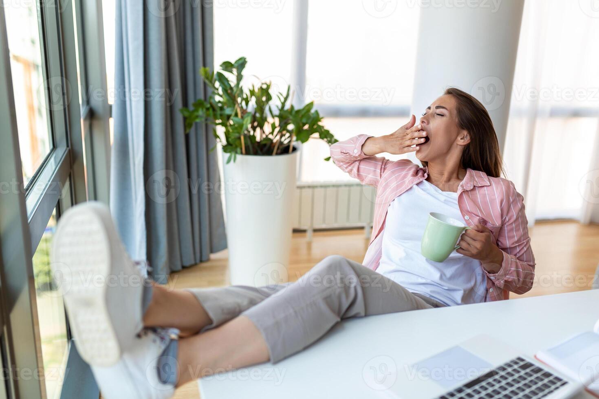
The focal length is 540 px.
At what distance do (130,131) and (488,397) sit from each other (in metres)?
2.06

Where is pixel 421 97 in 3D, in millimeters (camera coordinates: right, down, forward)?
(531, -442, 2330)

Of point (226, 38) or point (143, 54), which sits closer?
point (143, 54)

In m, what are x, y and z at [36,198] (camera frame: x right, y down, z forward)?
(-0.72, 0.00, 1.46)

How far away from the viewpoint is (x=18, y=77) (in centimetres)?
136

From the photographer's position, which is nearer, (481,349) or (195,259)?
(481,349)

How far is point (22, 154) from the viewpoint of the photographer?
4.52 feet

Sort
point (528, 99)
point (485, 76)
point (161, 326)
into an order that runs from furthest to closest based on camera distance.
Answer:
point (528, 99) → point (485, 76) → point (161, 326)

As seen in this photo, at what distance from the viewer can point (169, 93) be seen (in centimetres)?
268

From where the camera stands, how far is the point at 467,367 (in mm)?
996

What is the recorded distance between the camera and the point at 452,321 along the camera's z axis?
119cm

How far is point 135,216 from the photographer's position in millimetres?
2639

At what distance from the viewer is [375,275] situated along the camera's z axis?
1.27 metres

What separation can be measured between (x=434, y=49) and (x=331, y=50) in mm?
1145

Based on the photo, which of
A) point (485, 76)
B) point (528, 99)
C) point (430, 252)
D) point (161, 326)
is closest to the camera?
point (161, 326)

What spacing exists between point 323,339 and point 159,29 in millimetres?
1849

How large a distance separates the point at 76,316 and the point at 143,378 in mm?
159

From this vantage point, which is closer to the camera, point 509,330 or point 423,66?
point 509,330

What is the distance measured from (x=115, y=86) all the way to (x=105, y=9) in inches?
14.0

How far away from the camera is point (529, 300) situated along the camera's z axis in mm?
1325

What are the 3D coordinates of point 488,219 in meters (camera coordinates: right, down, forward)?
(0.56, 0.06, 1.59)

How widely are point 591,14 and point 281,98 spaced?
2.16 meters

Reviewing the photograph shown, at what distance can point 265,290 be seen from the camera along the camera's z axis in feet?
3.92
